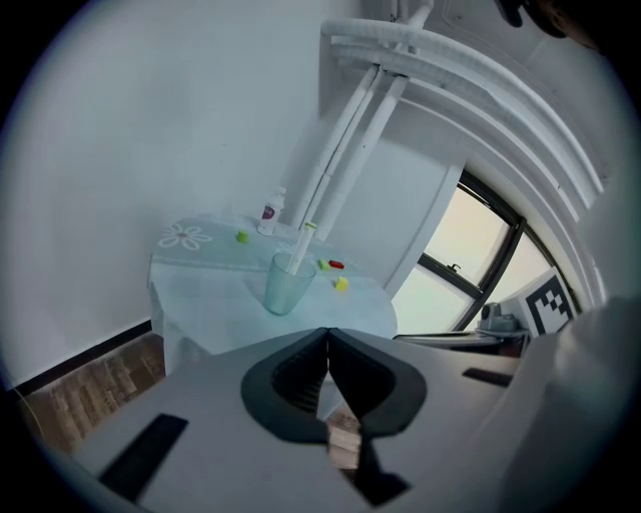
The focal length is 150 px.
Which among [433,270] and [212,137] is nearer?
[212,137]

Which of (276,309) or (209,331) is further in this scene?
(276,309)

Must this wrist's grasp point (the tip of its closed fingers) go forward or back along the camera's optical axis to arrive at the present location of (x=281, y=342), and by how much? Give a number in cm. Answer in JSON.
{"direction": "back", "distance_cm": 3.1}

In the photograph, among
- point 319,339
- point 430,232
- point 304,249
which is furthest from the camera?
point 430,232

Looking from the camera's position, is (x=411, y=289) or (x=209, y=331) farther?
(x=411, y=289)

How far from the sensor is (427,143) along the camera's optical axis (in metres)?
0.776

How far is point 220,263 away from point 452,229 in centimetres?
162.5

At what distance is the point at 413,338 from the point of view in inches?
5.18

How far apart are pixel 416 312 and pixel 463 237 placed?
2.734 ft

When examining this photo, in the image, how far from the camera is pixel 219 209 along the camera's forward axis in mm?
705

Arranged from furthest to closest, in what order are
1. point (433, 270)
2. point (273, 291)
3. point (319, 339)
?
point (433, 270) → point (273, 291) → point (319, 339)

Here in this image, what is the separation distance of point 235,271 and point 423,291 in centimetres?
149.9

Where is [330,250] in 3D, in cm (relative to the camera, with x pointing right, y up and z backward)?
(4.0, 2.8, -78.2)

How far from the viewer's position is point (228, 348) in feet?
0.542

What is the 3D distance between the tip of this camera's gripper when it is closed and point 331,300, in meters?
0.280

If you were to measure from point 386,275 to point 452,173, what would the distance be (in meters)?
0.868

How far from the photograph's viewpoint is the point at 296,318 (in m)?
0.277

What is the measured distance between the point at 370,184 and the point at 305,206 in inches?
18.24

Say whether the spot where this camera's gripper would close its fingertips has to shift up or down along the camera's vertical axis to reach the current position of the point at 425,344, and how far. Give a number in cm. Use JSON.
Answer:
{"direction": "down", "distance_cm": 3.0}

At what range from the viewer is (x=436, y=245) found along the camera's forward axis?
117.7cm

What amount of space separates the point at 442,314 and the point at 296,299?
165.4cm

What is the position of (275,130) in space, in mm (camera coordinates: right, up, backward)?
(-271, 736, -714)

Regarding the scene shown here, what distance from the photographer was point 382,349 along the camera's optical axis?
0.229ft

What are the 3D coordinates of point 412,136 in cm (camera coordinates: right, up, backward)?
(62.2, 83.1, -79.3)

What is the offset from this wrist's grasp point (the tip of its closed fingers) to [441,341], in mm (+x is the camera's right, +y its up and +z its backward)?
(104, -27, 0)

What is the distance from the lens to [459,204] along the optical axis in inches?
40.68

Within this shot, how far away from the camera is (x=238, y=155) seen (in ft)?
2.057
